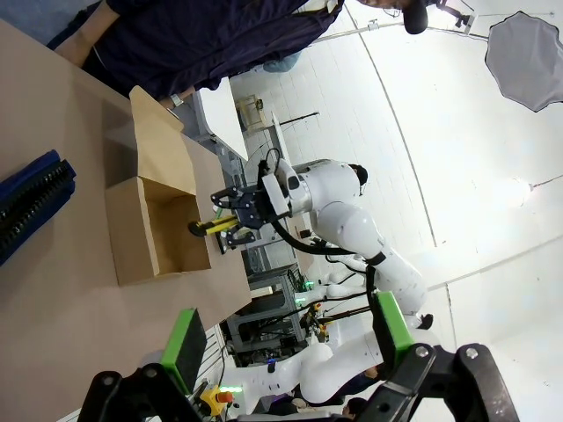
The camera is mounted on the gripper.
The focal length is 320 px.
Query: How far is the surface at [157, 153] from where the picture was taken in centimeters? Answer in JSON.
Result: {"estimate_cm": 61}
Query: Work out how far the surface at [313, 299] is from the camera's viewpoint. Give it in centimeters. Answer in JSON.
Result: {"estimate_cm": 260}
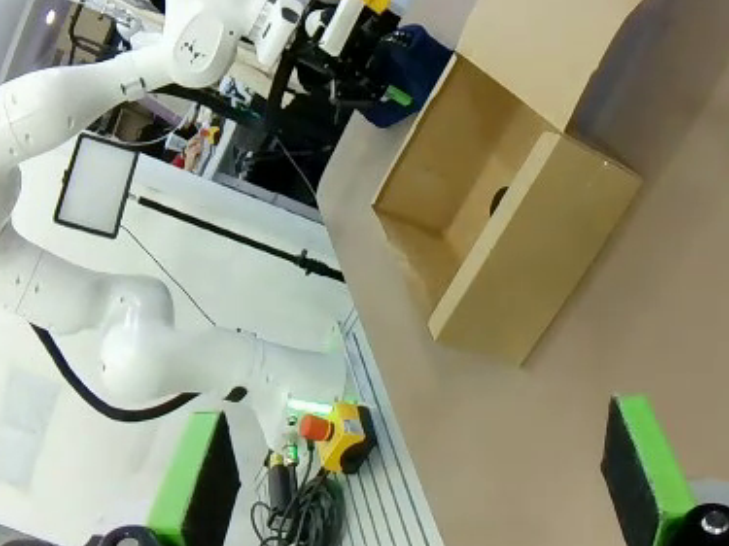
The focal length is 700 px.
Query: How far is the surface at [304, 459] from where the picture was taken in centimeters? Answer in JSON.
Result: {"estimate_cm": 113}
Query: Work out how far the surface at [34, 92] is from the camera's viewpoint. Give it in centimeters. Answer in JSON.
Result: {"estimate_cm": 85}
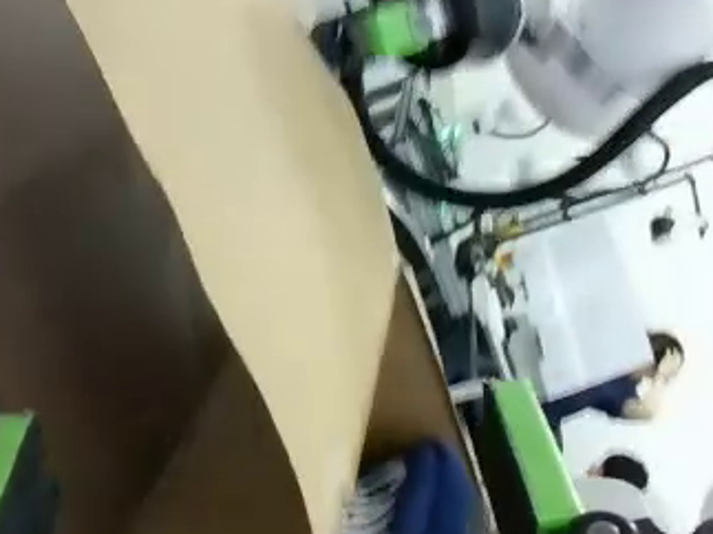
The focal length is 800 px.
Query: How far is the surface at [124, 20] from where the picture was taken in centimeters? Answer in JSON.
Result: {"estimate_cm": 17}
Query: Work out how far the surface at [707, 455] is from the camera's viewpoint. Give it in centimeters. Answer in JSON.
Result: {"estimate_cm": 308}
